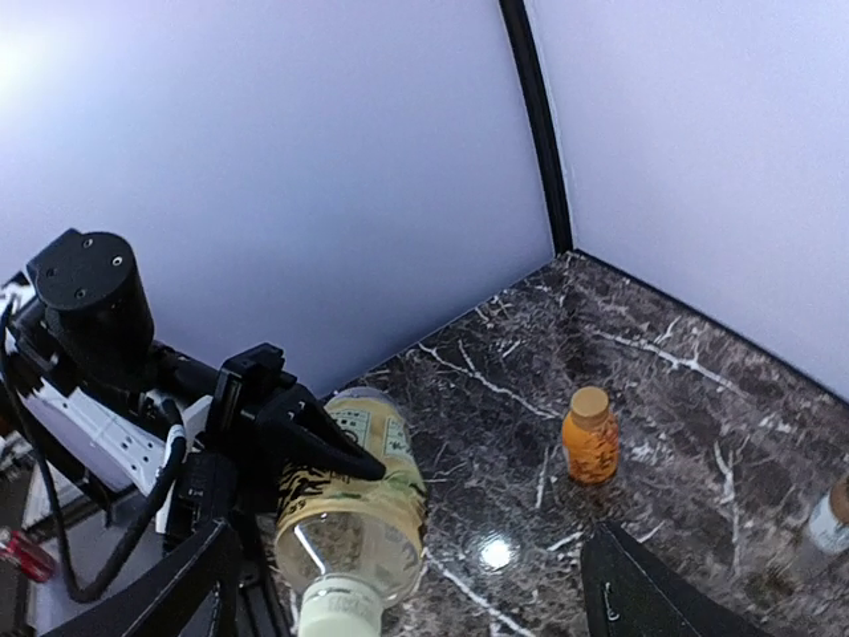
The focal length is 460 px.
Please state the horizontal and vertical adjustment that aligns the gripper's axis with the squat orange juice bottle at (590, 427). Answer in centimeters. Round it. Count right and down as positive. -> [18, 19]
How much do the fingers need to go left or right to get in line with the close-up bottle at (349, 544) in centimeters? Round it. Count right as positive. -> -3
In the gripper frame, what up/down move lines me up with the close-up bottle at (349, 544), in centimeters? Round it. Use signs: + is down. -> 7
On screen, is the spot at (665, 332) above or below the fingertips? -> above
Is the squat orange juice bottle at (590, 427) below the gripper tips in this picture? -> no
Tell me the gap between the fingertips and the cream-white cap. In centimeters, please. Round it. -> 7
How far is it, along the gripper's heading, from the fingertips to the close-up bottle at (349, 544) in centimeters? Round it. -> 5
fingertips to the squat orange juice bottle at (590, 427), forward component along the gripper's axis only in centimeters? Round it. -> 27
